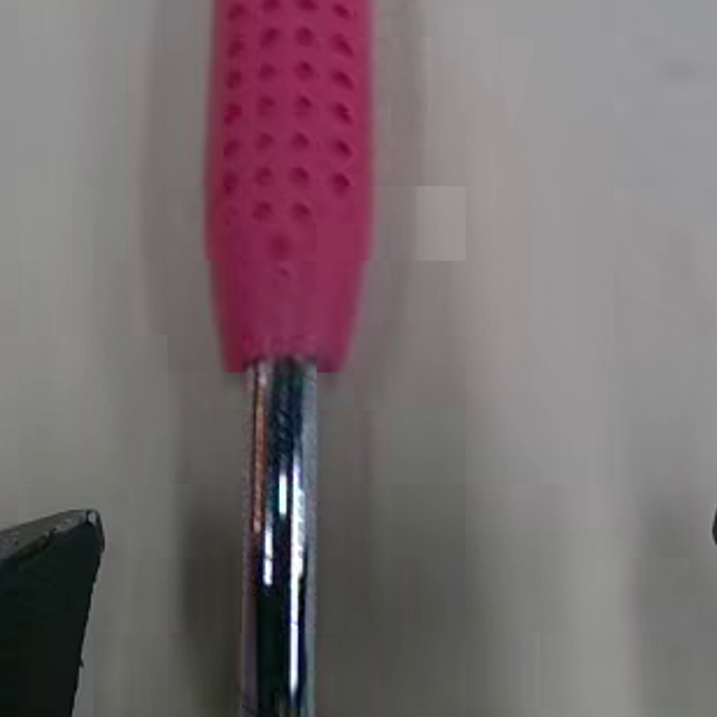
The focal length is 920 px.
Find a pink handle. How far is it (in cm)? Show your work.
Pixel: (294, 84)
Opposite edges: (210, 129), (368, 129)
Apparent span = 368 - 210 = 158 px
Real span ~ 2.0 cm
Depth = focal length * real span / apparent span = 920 * 2.0 / 158 = 11.6 cm
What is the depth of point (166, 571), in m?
0.11
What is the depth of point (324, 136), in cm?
11.2
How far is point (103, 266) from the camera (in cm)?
12.1
